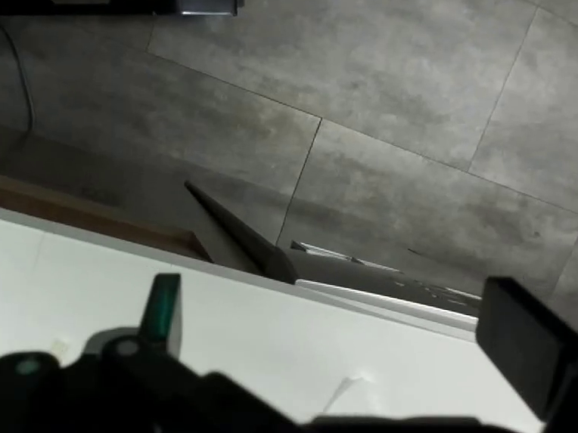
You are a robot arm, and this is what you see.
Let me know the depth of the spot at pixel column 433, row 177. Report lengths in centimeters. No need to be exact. 169 cm.
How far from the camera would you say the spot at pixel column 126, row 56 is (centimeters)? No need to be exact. 131 cm.
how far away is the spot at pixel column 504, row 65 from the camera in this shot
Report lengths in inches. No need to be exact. 66 in.
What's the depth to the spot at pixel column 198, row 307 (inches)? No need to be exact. 20 in.
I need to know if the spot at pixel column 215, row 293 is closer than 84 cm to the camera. Yes.
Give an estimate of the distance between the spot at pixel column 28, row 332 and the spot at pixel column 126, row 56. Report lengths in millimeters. 998 mm.
